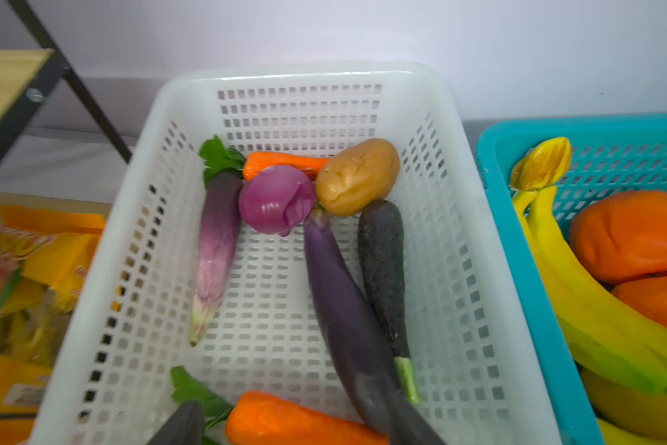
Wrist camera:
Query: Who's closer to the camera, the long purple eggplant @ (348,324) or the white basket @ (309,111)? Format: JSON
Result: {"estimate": "long purple eggplant"}
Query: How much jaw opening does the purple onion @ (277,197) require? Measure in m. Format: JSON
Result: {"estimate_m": 0.067}
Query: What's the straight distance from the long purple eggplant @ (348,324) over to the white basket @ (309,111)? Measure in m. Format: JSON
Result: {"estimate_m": 0.204}
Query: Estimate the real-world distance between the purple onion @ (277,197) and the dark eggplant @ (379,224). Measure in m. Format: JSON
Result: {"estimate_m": 0.095}
